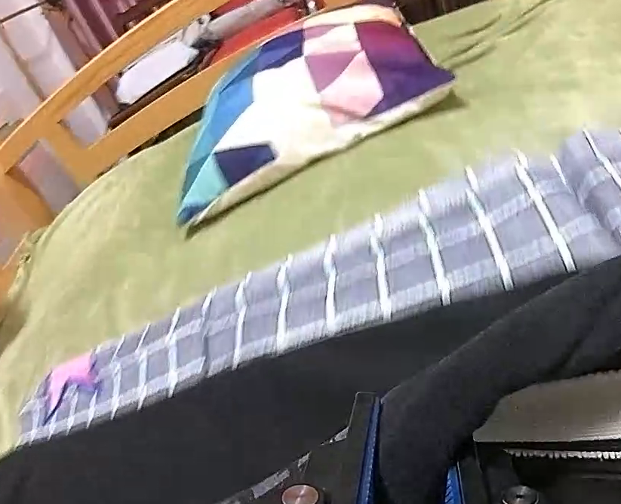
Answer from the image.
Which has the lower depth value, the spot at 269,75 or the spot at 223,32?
I'd say the spot at 269,75.
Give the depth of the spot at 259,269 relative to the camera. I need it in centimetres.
Roughly 41.6 cm from the viewpoint.
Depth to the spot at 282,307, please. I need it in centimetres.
It's 37.3 cm away.
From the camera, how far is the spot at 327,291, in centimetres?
Its depth is about 36.0 cm.
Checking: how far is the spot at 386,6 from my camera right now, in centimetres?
The depth is 64.8 cm.
